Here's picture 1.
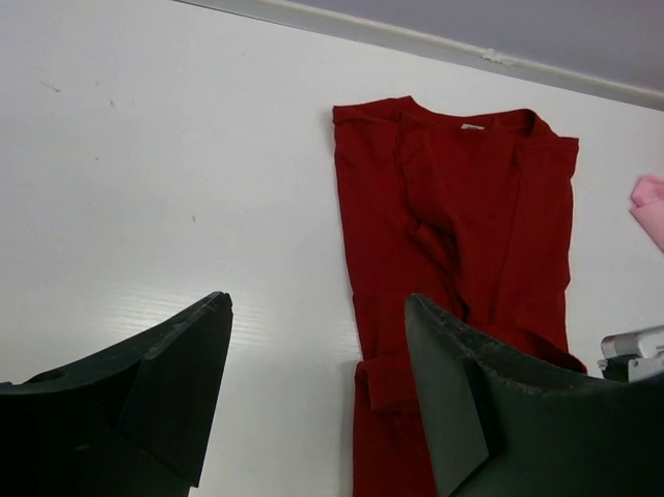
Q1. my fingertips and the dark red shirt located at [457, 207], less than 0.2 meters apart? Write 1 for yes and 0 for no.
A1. 0

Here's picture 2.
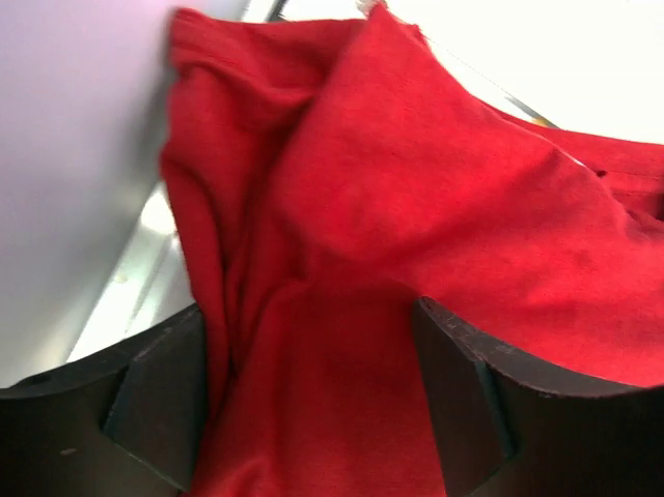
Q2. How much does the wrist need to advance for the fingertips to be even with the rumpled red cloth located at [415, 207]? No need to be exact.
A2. roughly 0.02 meters

